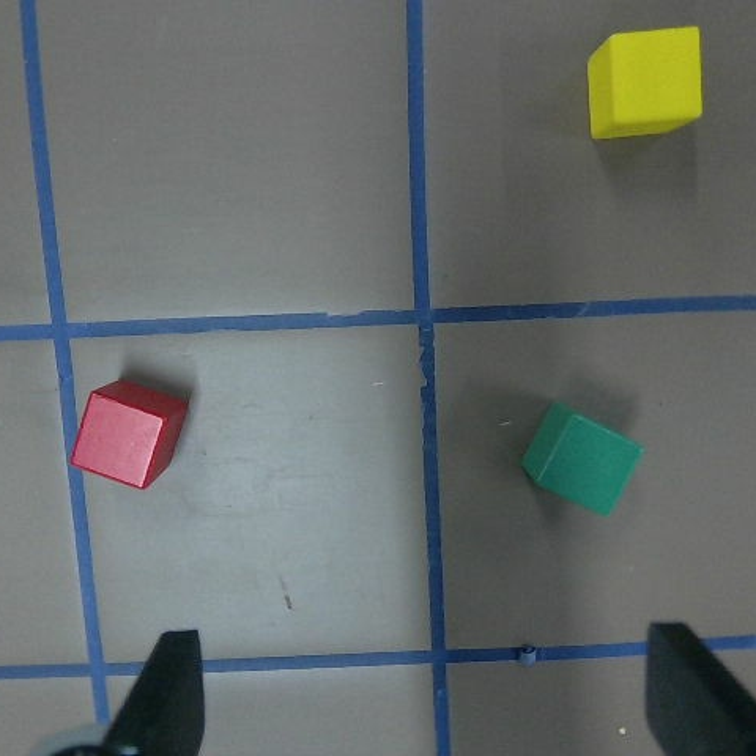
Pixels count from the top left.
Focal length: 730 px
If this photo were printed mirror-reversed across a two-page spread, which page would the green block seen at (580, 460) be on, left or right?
left
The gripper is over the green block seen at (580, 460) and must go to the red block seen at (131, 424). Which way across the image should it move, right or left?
left
